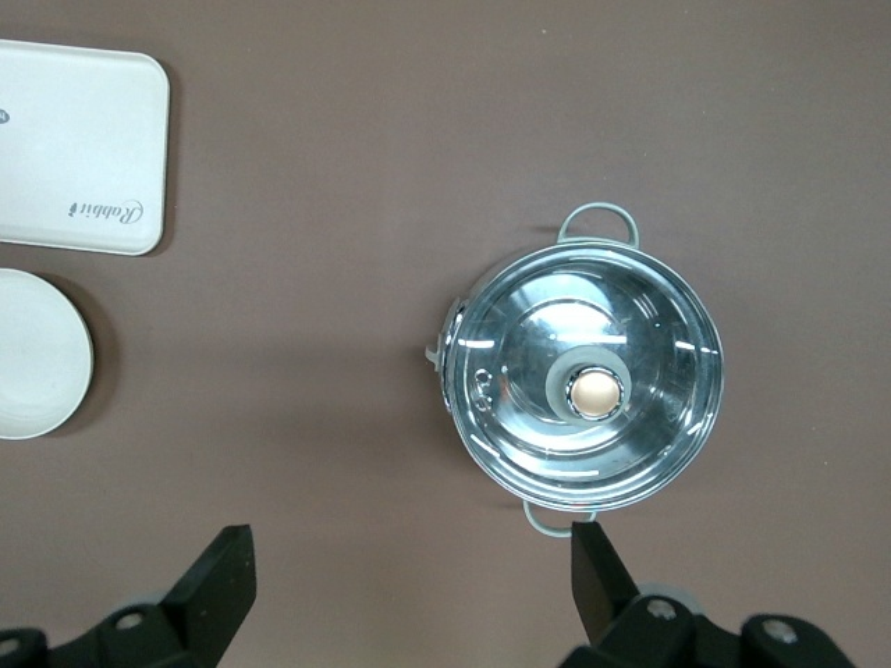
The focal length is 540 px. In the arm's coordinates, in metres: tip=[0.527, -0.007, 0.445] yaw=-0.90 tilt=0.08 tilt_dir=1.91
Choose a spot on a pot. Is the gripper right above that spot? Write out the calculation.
Pot: pixel (586, 390)
Spot straight below the gripper: (461, 369)
Error right in the image ≈ 0.101 m
Error up in the image ≈ -0.006 m
Image right, in the arm's axes = (cos(yaw), sin(yaw)) = (cos(-0.90), sin(-0.90)) = (0.622, -0.783)
Image up, in the arm's axes = (-sin(yaw), cos(yaw)) = (0.783, 0.622)
Move = error right × image right + error up × image up = 0.101 × (0.622, -0.783) + (-0.006) × (0.783, 0.622) = (0.058, -0.083) m
Target = tip + move = (0.527, -0.007) + (0.058, -0.083) = (0.585, -0.090) m
Distance to move = √(0.058² + (-0.083)²) = 0.101 m
Lined up (within 0.02 m)? 0.101 ≥ 0.02, so no
